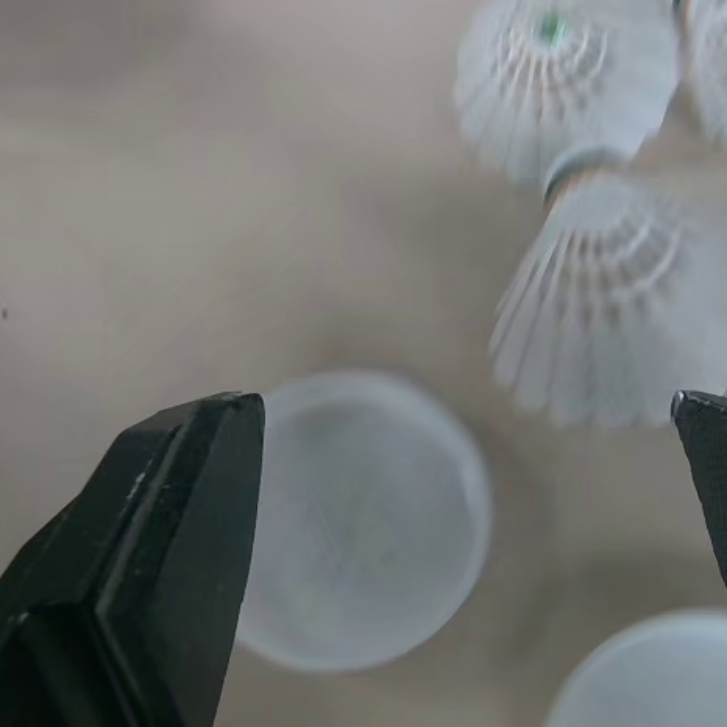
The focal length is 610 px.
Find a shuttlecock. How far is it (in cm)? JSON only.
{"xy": [568, 60], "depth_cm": 23.8}
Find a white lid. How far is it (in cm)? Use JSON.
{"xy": [373, 504], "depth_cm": 15.3}
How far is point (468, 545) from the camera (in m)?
0.14
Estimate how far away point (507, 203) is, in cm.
20.5
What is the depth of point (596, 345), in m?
0.17
